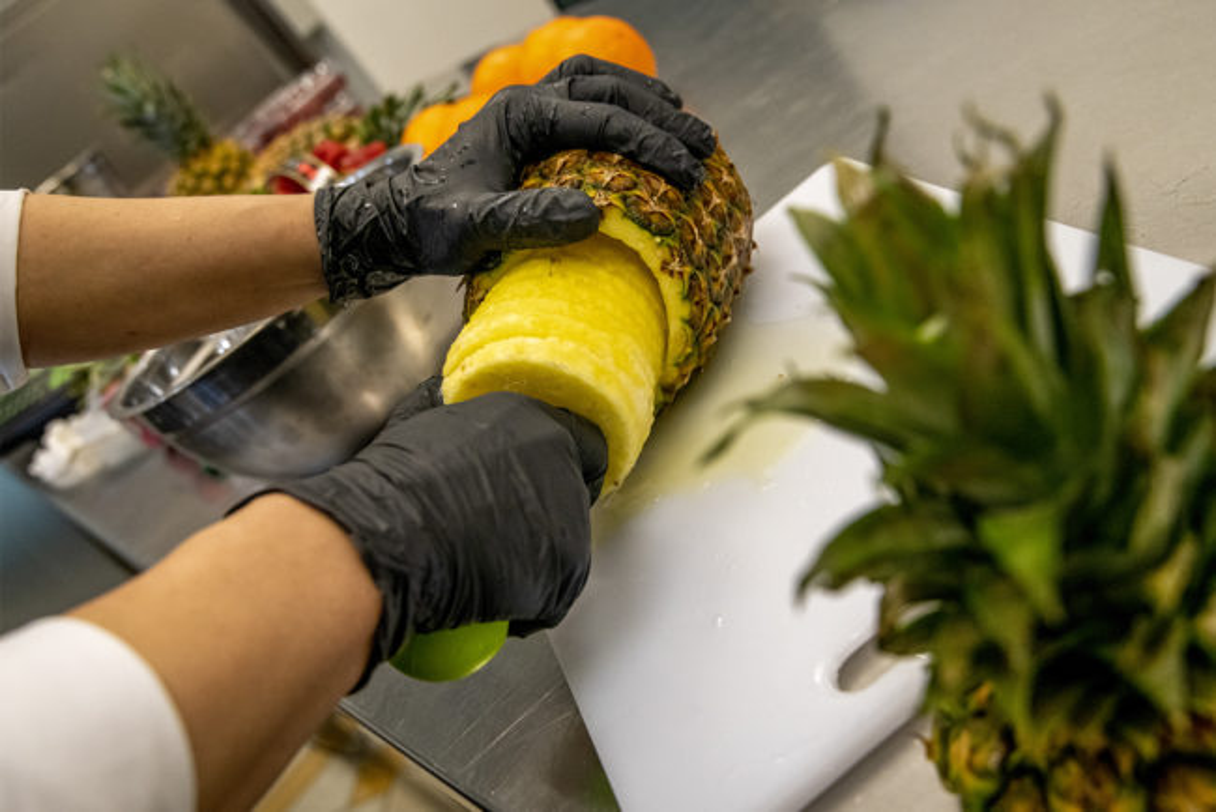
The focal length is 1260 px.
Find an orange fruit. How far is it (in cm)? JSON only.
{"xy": [586, 43], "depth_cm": 77.7}
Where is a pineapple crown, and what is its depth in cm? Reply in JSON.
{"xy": [1022, 453], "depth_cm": 34.7}
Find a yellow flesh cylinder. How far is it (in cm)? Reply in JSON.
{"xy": [571, 341], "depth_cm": 54.7}
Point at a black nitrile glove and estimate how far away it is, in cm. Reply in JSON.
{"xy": [491, 169], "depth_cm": 61.6}
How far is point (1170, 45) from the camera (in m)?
0.629
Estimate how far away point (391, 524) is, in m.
0.476
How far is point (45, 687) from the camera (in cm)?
41.0
